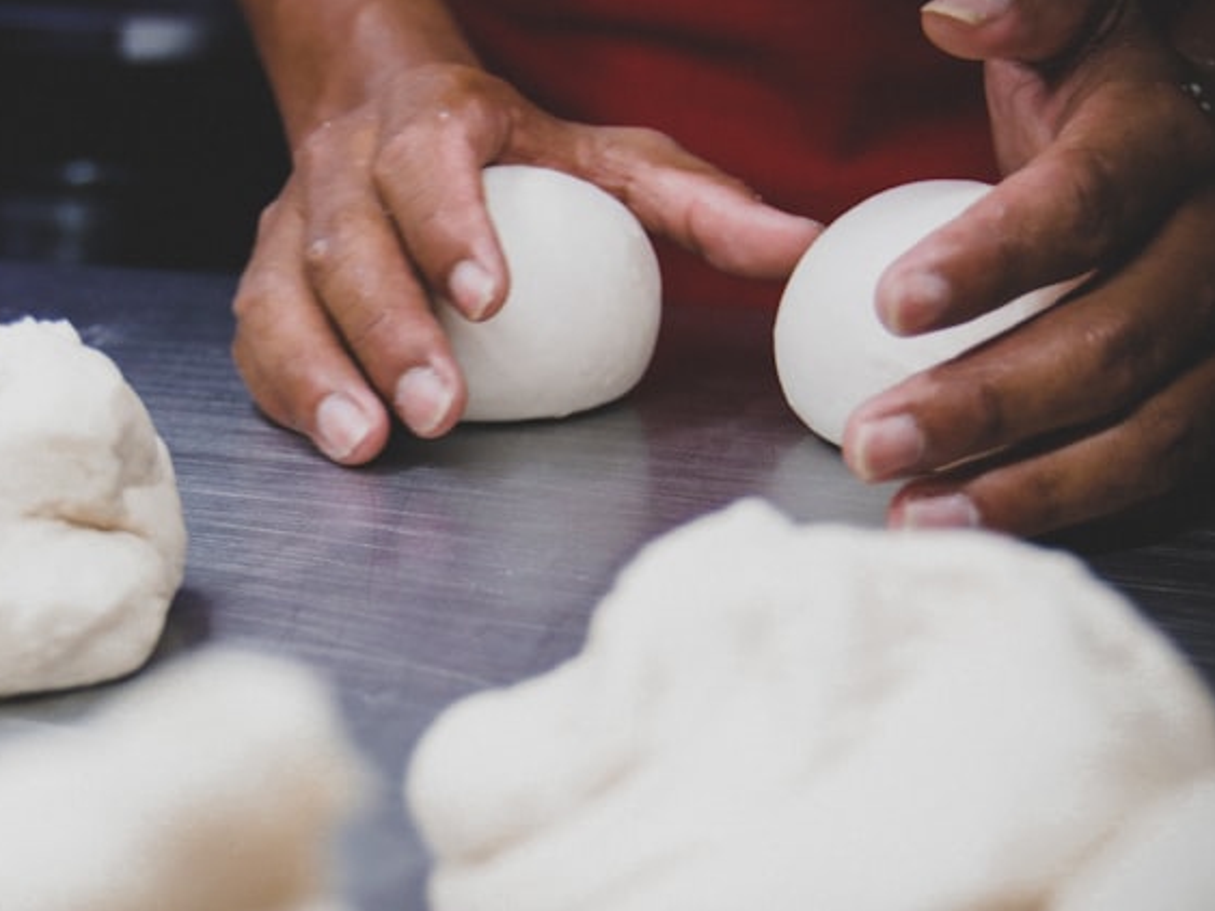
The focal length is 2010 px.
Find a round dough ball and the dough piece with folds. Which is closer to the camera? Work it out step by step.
Round dough ball: pixel (849, 314), depth ≈ 46.4 cm
Dough piece with folds: pixel (797, 799), depth ≈ 28.9 cm
Depths: 28.9 < 46.4
Closer: dough piece with folds
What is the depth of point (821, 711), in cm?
29.7
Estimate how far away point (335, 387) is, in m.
0.48
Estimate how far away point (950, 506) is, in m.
0.42
